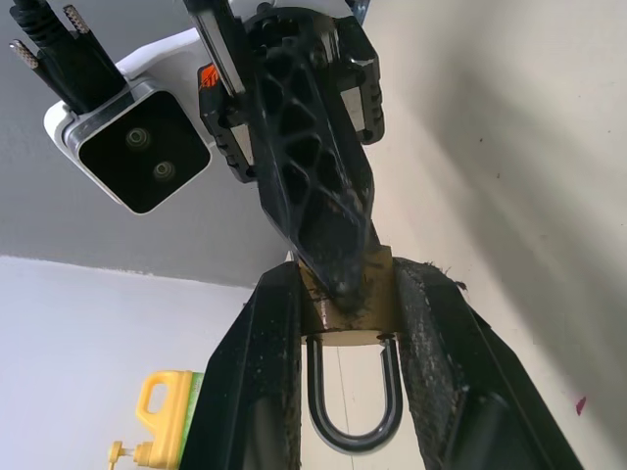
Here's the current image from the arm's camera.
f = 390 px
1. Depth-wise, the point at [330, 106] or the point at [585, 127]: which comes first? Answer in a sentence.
The nearer one is the point at [330, 106].
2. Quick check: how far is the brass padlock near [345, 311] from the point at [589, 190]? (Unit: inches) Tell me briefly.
Roughly 4.7 inches in a straight line.
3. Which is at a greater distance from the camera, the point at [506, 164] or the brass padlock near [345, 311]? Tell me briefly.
The point at [506, 164], by depth.
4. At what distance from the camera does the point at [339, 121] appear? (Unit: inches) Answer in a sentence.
The depth is 3.8 inches.
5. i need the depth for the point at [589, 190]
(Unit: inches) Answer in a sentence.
I'd say 5.7 inches.
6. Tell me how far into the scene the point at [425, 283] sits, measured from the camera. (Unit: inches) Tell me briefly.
Depth: 3.0 inches.
